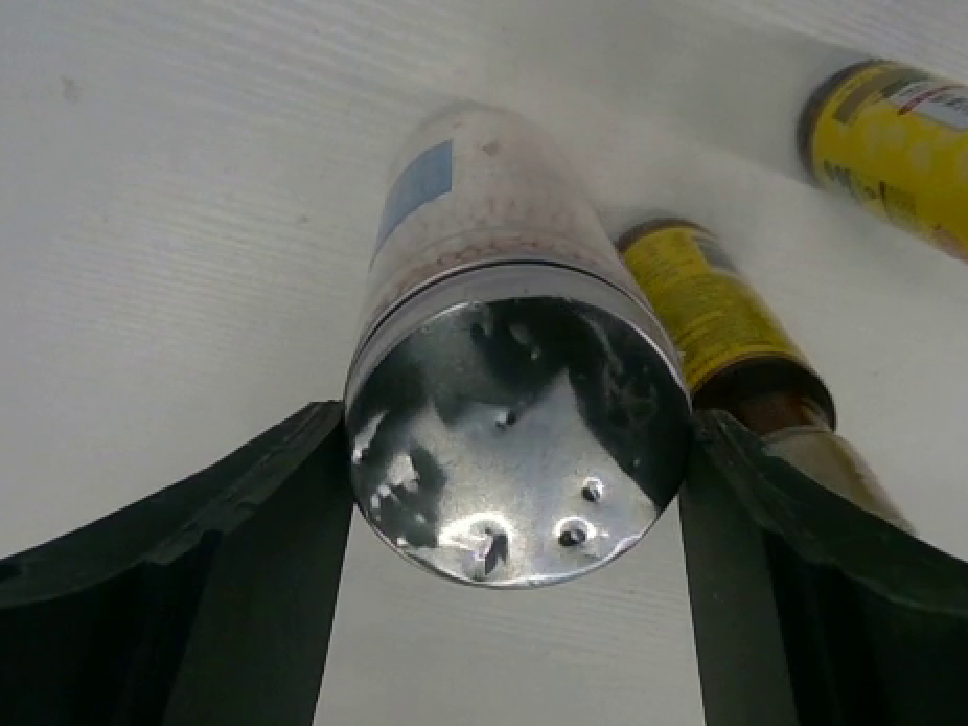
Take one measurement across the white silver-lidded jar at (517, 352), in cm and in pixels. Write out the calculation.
Physical span: about 5.2 cm
Opposite edges: (364, 321), (684, 387)
Span in pixels = sqrt((684 - 364)^2 + (387 - 321)^2) = 327 px
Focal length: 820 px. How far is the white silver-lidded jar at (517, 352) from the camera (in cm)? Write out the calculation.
Depth = focal length * physical span / span in pixels = 820 * 5.2 / 327 = 13.0 cm
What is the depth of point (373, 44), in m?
0.241
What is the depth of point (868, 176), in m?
0.220
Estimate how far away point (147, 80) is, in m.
0.238
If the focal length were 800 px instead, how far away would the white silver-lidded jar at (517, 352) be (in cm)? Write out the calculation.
Depth = focal length * physical span / span in pixels = 800 * 5.2 / 327 = 12.7 cm
